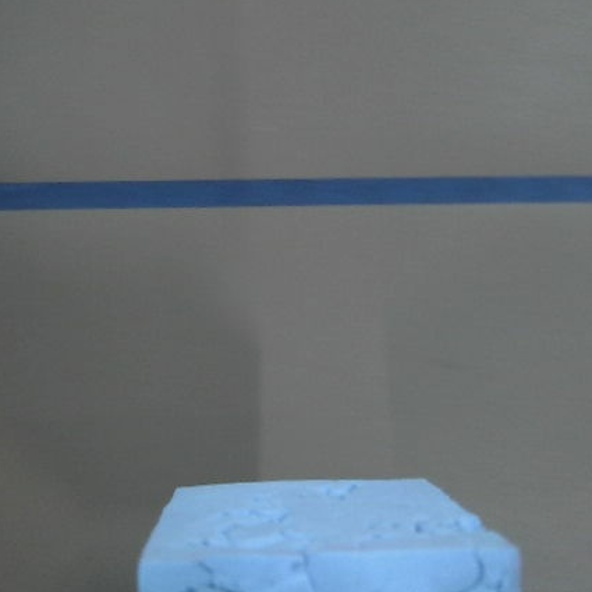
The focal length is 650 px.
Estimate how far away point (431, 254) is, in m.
0.233
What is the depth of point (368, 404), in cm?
23.1
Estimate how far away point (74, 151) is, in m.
0.233
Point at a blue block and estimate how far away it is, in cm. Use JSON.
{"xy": [282, 560], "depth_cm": 12.8}
